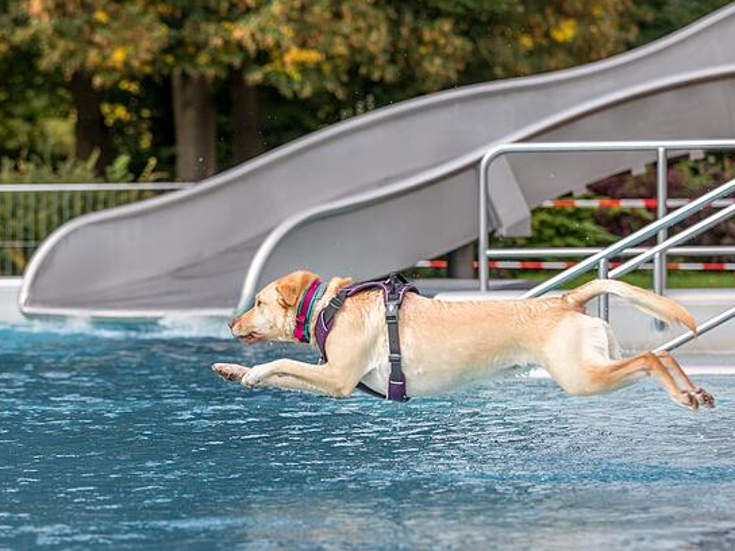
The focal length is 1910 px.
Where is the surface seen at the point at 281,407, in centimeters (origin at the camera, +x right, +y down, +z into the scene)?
(-56, 86, 1251)

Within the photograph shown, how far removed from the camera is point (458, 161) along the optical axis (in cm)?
1741

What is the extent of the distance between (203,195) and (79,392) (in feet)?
23.1

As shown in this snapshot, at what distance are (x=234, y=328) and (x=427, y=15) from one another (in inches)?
860

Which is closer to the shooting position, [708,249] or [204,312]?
[708,249]

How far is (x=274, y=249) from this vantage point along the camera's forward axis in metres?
17.0

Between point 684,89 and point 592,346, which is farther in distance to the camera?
point 684,89

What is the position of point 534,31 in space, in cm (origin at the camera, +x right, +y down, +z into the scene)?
(284, -415, 3247)

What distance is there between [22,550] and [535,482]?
259cm

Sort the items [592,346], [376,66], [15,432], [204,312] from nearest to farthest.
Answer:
[592,346], [15,432], [204,312], [376,66]

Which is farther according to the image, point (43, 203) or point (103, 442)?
point (43, 203)

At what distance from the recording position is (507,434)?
10781 mm

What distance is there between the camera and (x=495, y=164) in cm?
1747

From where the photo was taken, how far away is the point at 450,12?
31019 millimetres

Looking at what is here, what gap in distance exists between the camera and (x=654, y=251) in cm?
1312

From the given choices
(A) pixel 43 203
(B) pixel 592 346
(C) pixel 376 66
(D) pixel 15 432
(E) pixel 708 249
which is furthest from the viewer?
(C) pixel 376 66

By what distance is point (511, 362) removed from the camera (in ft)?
30.9

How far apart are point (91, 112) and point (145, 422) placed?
2367cm

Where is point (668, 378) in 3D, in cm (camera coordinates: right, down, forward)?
(141, 49, 895)

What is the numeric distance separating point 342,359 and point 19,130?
30.4 m

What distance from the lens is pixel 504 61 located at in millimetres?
31402

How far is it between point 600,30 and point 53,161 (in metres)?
13.9

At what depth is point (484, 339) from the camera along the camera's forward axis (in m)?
9.35
